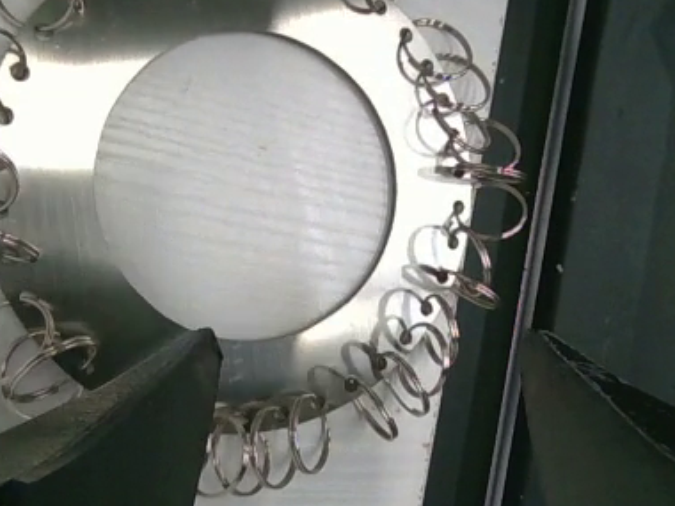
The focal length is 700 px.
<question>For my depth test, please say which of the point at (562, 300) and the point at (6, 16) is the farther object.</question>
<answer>the point at (562, 300)</answer>
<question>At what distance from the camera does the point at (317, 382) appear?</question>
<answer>8.1 in</answer>
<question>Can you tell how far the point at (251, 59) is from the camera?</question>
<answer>7.7 in</answer>
